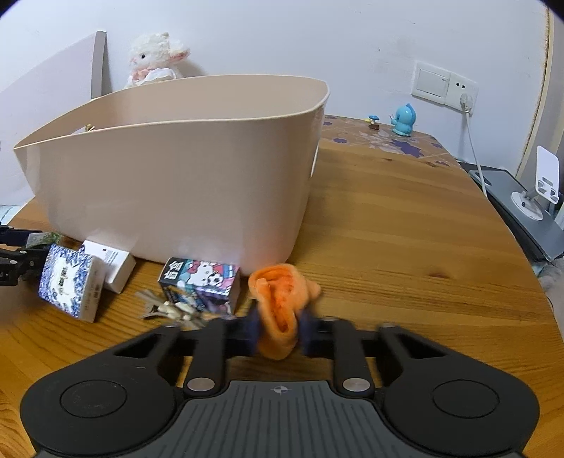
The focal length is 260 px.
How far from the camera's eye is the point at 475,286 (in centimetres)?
18.9

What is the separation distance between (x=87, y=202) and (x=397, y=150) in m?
0.446

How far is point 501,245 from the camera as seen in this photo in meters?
0.232

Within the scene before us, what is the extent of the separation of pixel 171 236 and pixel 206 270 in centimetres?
3.2

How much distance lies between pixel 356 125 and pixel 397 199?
0.965 ft

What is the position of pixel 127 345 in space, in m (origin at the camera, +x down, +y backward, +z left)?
(0.032, -0.071, 0.050)

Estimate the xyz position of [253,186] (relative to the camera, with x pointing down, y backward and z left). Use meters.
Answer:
(-0.031, -0.127, 0.014)

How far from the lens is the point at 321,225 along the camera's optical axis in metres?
0.242

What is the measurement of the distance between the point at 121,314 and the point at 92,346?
0.035 metres

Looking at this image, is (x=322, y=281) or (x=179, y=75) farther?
(x=179, y=75)

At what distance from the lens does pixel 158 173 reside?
0.405 ft

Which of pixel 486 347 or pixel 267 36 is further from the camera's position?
pixel 267 36

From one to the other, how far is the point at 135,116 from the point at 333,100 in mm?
419

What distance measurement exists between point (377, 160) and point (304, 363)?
325mm

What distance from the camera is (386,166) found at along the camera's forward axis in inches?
13.75

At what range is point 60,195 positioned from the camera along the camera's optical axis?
0.158 metres

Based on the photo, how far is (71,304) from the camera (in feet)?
0.451

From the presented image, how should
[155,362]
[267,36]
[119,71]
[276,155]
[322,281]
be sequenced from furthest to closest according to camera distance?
[119,71] → [267,36] → [322,281] → [276,155] → [155,362]

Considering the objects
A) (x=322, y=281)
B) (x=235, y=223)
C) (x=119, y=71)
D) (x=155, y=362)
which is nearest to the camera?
(x=155, y=362)

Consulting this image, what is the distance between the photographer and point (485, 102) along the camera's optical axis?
0.420m

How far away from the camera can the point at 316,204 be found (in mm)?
267

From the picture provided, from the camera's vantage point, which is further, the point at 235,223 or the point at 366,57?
the point at 366,57

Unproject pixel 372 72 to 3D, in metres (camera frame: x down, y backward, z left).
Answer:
(-0.384, -0.454, -0.200)
